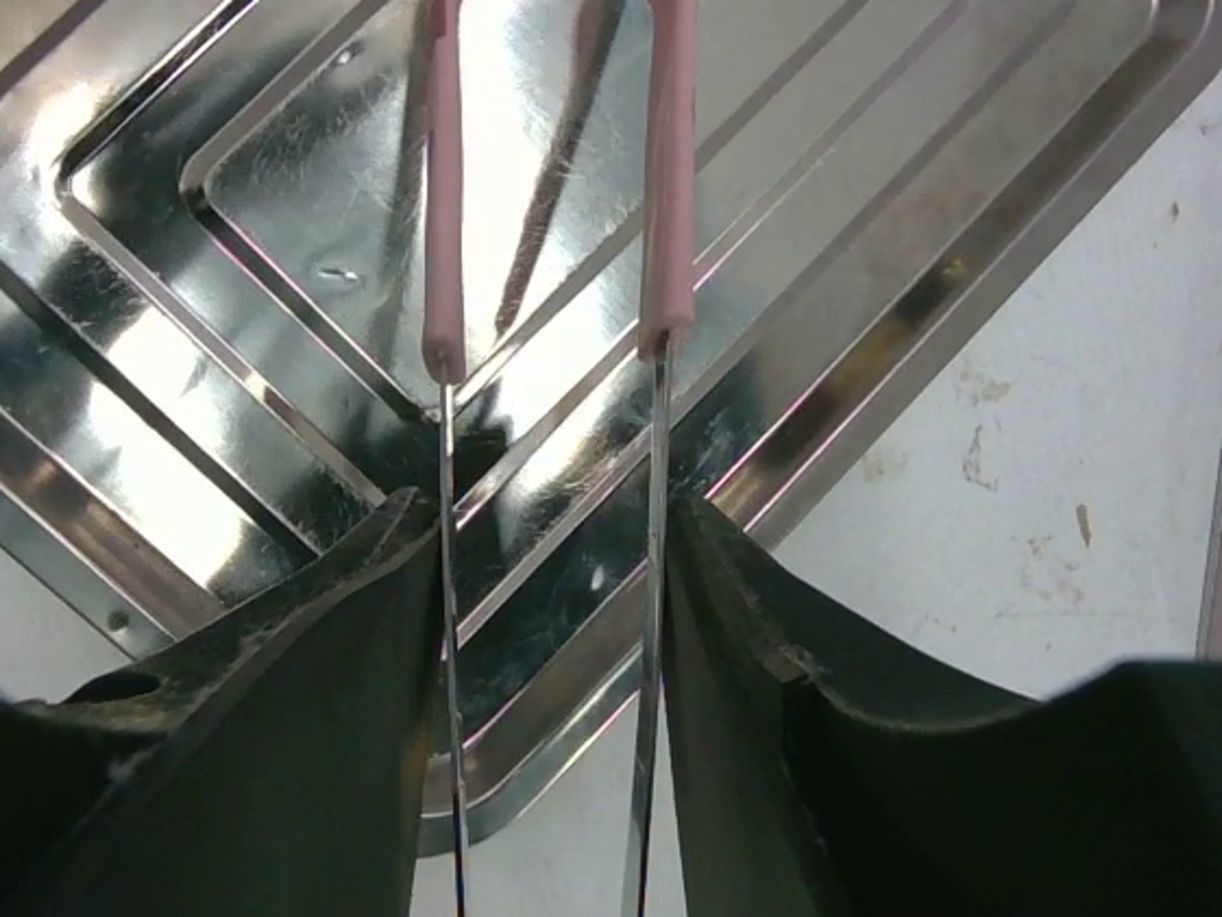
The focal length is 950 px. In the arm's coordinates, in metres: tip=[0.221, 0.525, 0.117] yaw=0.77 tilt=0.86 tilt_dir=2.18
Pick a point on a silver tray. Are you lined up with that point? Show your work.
Silver tray: at (40, 125)
Going straight down, the gripper lands at: (487, 455)
Gap right in the image ~ -0.107 m
Gap up in the image ~ 0.081 m
Image right, in the arm's axes = (cos(yaw), sin(yaw)) = (cos(0.77), sin(0.77)) = (0.718, 0.696)
Image up, in the arm's axes = (-sin(yaw), cos(yaw)) = (-0.696, 0.718)
Move = gap right * image right + gap up * image up = -0.107 * (0.718, 0.696) + 0.081 * (-0.696, 0.718) = (-0.133, -0.016) m
New position = tip + move = (0.221, 0.525) + (-0.133, -0.016) = (0.088, 0.509) m
Length of the move = sqrt((-0.133)**2 + (-0.016)**2) = 0.134 m
Lined up (within 0.02 m)? 0.134 >= 0.02, so no
